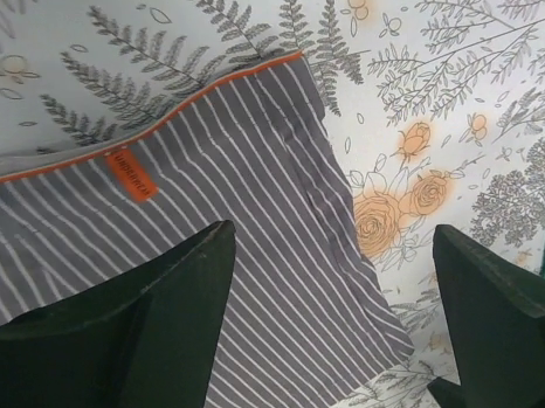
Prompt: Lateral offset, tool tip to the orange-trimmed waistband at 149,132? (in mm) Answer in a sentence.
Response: The lateral shift required before the jaws line up with the orange-trimmed waistband at 149,132 is 73 millimetres to the left.

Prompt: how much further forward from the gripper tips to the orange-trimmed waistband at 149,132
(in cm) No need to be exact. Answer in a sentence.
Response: Along the gripper's pointing direction, the orange-trimmed waistband at 149,132 lies ahead of the fingertips by 5 centimetres.

